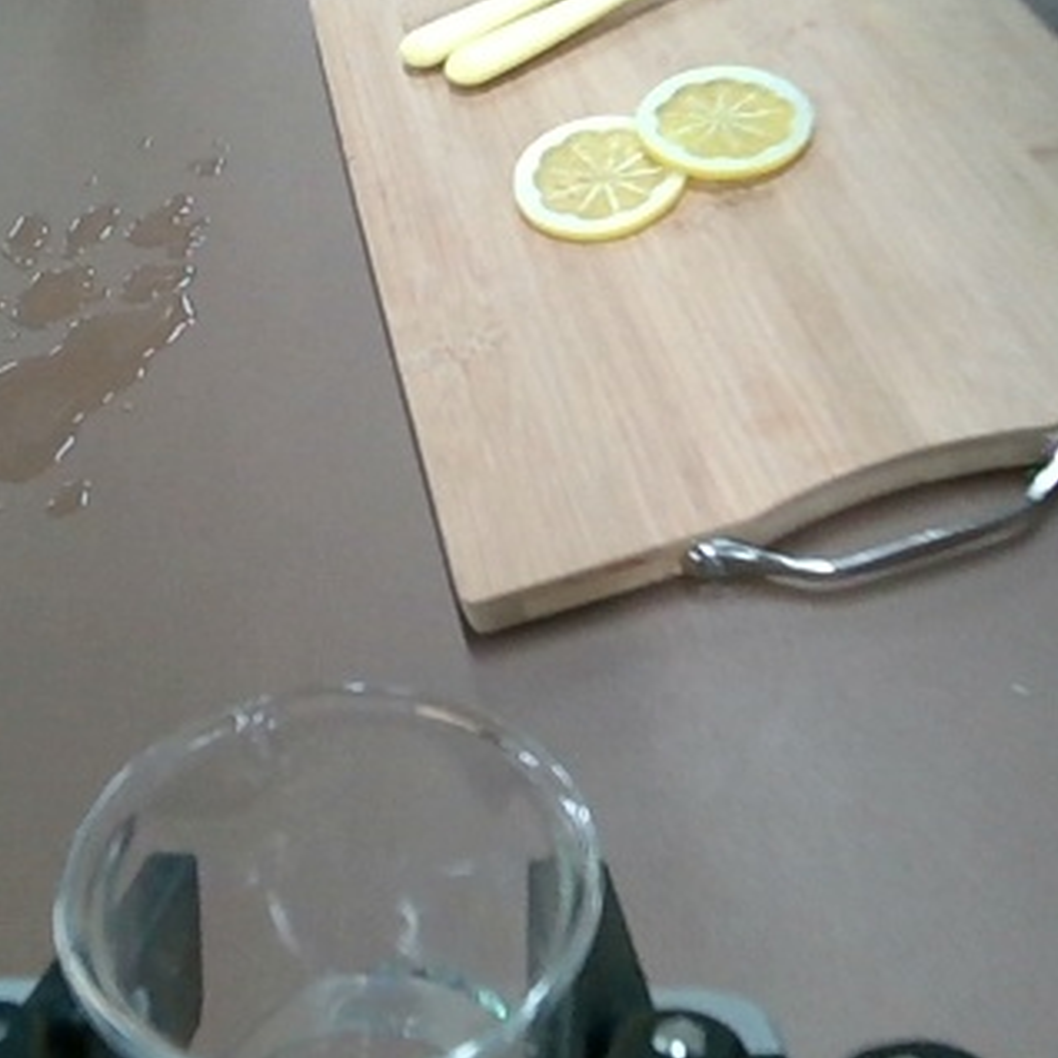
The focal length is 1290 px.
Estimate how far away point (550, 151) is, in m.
0.437
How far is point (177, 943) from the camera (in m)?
0.155
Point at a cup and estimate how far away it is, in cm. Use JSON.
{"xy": [327, 899], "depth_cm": 22.1}
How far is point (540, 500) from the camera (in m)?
0.353
